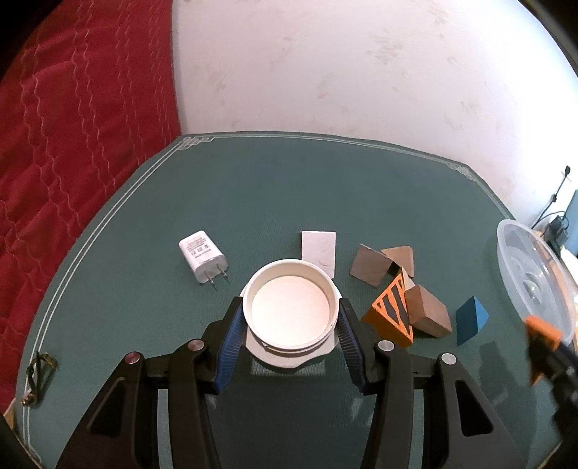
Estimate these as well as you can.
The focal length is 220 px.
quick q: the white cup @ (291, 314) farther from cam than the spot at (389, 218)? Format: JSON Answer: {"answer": false}
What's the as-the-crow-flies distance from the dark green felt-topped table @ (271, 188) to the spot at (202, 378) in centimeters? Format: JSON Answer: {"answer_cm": 26.1}
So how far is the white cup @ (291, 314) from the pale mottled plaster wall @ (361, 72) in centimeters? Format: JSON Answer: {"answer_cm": 51.3}
